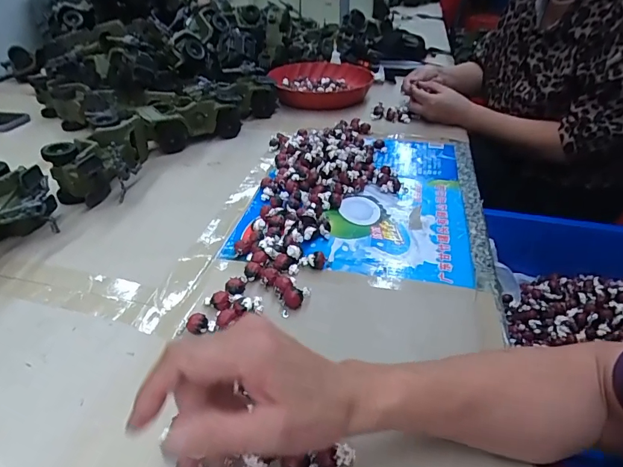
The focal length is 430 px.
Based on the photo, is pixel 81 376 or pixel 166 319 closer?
pixel 81 376

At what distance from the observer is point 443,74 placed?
996 millimetres

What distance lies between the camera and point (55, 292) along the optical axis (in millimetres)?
466

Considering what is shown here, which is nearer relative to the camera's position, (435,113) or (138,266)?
(138,266)

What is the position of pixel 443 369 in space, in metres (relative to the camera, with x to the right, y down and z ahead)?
(0.093, 0.096, 0.302)

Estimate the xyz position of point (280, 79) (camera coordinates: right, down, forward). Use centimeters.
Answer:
(-7.3, -36.1, 100.5)

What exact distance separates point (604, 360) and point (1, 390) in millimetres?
494

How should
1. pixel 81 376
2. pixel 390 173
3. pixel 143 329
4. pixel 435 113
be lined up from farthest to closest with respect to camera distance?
pixel 435 113
pixel 390 173
pixel 143 329
pixel 81 376

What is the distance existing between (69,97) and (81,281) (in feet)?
1.786

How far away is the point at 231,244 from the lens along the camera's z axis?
532 millimetres

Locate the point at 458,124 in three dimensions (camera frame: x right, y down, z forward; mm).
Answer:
(293, -217, 853)

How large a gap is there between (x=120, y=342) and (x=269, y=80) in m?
0.640

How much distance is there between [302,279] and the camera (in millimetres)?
476

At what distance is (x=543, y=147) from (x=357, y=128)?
355mm

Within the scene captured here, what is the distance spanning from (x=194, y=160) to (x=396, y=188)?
34.3cm

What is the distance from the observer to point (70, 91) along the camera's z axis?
2.787ft

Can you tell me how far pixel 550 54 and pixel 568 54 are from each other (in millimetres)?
47

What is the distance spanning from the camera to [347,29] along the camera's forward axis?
1354 millimetres

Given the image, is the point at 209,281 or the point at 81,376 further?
the point at 209,281

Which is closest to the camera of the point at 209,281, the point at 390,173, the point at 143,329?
the point at 143,329

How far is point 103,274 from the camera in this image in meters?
0.490

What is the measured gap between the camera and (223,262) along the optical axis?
0.503m

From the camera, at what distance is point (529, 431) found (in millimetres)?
294
